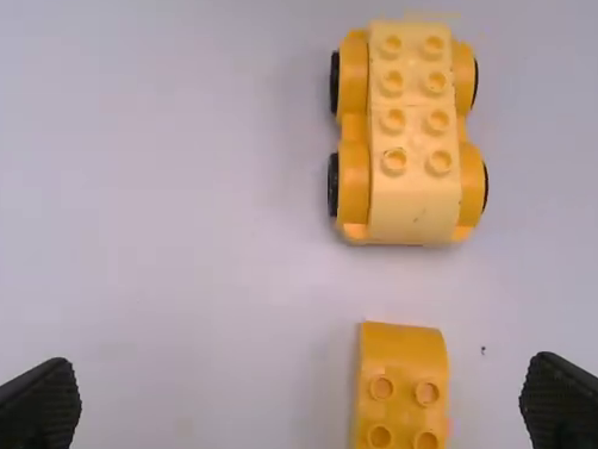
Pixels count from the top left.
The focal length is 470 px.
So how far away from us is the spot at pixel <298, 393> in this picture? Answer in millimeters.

187 millimeters

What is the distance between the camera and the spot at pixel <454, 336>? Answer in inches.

7.5 inches

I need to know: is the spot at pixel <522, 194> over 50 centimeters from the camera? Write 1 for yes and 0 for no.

0

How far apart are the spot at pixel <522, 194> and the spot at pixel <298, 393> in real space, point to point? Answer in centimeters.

12.9 centimeters

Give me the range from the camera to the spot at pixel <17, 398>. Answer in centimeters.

7.6 centimeters

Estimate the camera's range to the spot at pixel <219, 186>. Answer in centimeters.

20.8 centimeters

